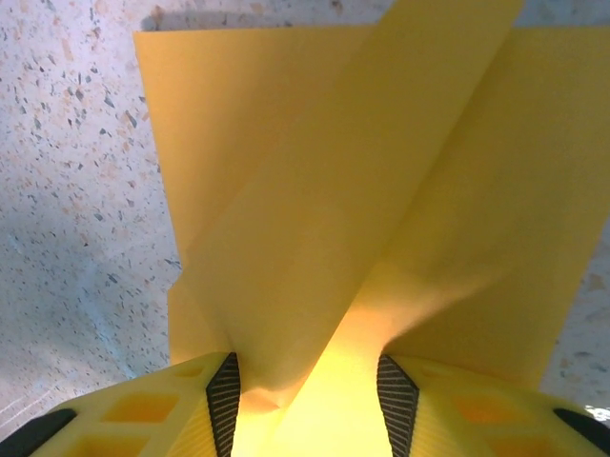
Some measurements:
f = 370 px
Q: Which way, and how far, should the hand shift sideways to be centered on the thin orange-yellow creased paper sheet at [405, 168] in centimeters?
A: 1.6 cm to the right
